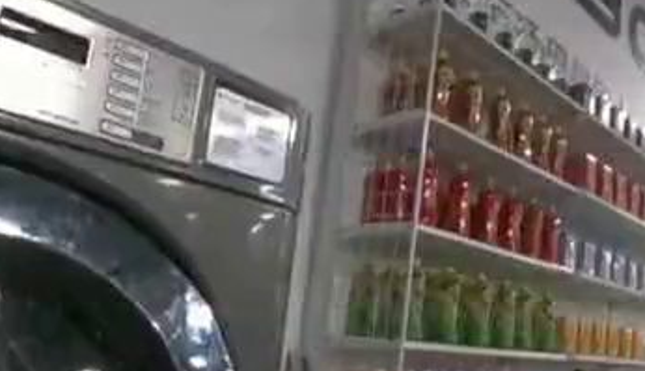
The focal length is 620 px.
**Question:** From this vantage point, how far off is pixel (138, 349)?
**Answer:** 644 millimeters

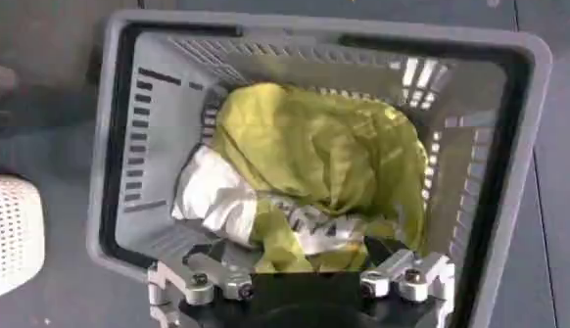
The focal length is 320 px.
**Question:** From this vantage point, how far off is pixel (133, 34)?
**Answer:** 348 millimeters

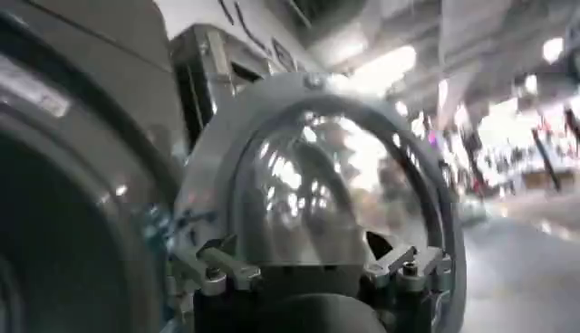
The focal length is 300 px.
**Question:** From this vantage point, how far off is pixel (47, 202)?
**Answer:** 290 millimeters

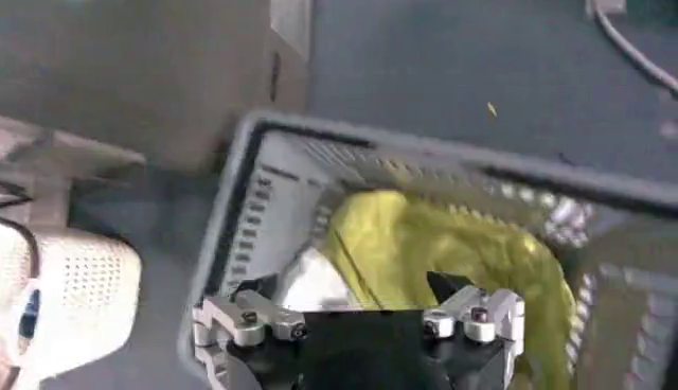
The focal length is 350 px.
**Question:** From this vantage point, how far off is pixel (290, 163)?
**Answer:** 418 millimeters

